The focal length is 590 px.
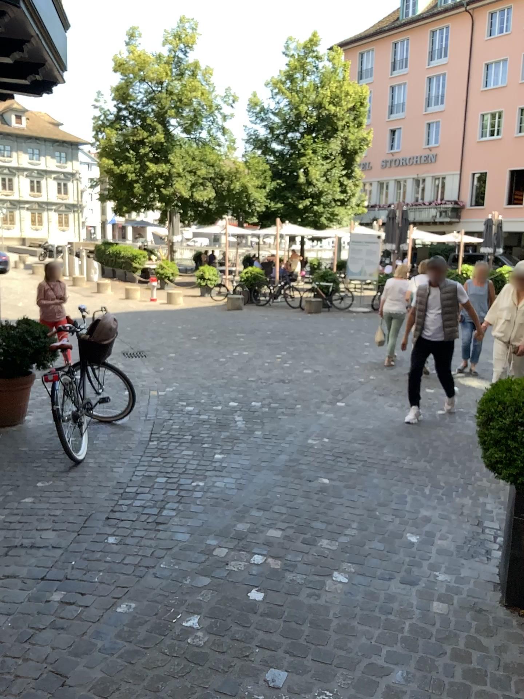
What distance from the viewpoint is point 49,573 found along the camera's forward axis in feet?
9.89

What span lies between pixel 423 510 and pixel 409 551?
612 millimetres

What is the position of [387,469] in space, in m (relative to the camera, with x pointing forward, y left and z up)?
(4.64, -0.98, -0.97)

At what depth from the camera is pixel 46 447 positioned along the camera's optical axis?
4930 mm

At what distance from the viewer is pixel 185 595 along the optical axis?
2.86 meters

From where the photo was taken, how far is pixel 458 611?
2.76 metres

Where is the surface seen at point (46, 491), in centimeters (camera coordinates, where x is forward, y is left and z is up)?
(405, 150, -99)

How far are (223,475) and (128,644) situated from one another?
2003mm

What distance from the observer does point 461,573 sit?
3107 millimetres

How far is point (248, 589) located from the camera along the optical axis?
115 inches

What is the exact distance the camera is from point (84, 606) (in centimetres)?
274

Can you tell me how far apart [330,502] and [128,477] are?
150cm

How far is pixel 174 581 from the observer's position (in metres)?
2.97

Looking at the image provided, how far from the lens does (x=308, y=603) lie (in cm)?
281

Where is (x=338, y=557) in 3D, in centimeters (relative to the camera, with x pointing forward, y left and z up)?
(325, -42, -116)
